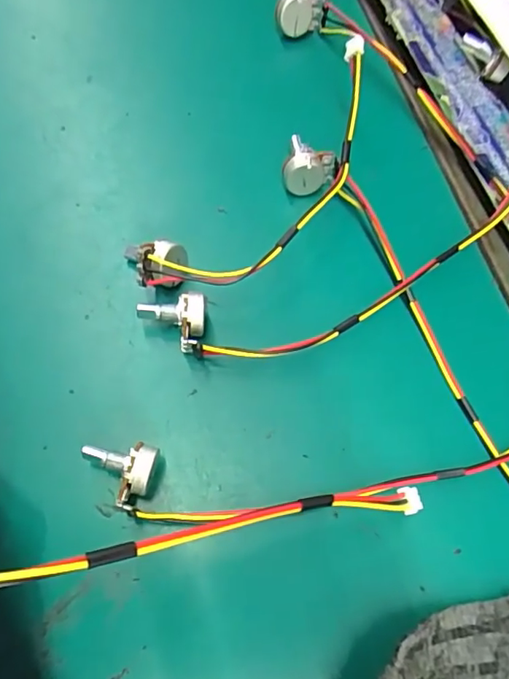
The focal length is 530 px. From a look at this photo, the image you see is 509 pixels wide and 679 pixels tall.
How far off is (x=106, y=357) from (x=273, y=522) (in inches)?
3.41

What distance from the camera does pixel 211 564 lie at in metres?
0.17

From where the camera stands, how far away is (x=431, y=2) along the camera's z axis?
10.64 inches

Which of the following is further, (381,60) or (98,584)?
(381,60)

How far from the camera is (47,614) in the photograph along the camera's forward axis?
15.9 cm

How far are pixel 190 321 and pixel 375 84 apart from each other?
0.512 ft

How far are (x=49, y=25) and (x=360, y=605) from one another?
288mm

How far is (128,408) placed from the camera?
19.0 cm

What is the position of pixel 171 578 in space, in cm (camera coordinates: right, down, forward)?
(-2.7, 7.9, 16.6)

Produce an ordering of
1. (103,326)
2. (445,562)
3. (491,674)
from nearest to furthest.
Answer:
(491,674)
(445,562)
(103,326)

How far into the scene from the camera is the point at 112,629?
0.520 ft

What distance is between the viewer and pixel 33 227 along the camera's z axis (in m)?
0.22

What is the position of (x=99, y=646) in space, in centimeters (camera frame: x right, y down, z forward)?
(-4.9, 9.7, 15.6)

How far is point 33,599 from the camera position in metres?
0.16

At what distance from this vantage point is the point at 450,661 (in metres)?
0.15

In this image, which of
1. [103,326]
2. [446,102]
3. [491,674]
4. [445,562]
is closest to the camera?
[491,674]

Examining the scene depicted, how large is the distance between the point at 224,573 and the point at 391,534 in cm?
5.8

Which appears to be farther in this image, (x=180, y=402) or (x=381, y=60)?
(x=381, y=60)

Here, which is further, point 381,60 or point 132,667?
point 381,60

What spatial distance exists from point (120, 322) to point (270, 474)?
81 millimetres

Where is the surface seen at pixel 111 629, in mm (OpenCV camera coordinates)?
(-45, 92, 158)

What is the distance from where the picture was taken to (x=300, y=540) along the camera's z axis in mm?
173

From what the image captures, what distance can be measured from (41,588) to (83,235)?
0.441 feet
